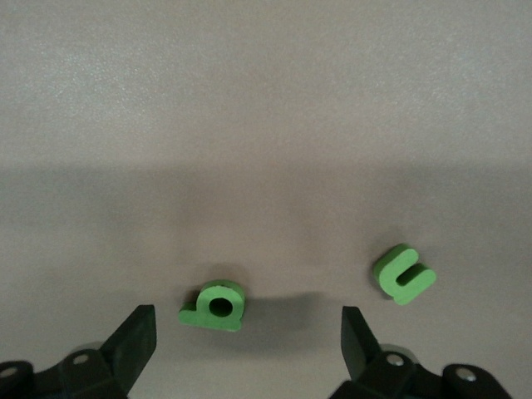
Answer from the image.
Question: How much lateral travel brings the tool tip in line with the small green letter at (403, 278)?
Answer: The left/right displacement of the small green letter at (403, 278) relative to the tool tip is 7.7 centimetres right.

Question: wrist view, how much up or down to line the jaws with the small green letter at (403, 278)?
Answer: In the wrist view, the vertical jog that puts the tool tip in line with the small green letter at (403, 278) is 2.5 centimetres up.

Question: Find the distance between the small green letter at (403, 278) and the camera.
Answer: Along the camera's viewing axis, the small green letter at (403, 278) is 15.9 centimetres out.

